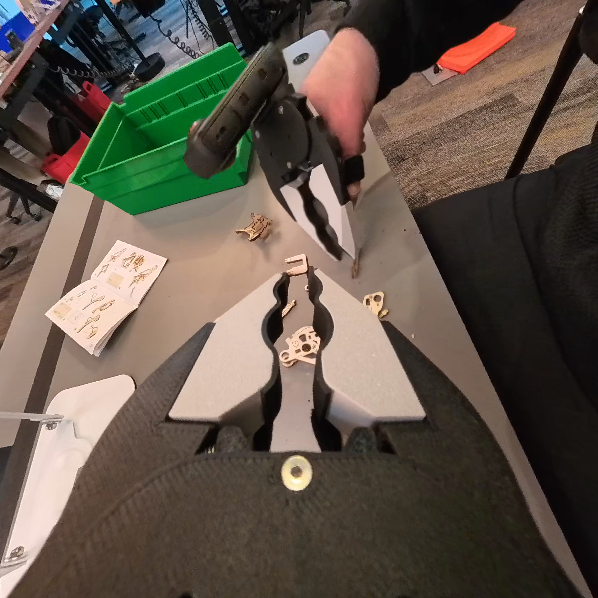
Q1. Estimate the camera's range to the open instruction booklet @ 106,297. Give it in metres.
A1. 0.42 metres

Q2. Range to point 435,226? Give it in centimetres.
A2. 29 centimetres

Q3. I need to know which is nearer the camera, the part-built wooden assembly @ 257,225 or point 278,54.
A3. point 278,54

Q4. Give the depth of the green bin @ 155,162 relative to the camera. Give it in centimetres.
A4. 37 centimetres

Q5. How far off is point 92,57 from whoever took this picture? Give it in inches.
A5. 113 inches

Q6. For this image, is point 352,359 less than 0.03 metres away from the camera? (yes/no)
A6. no

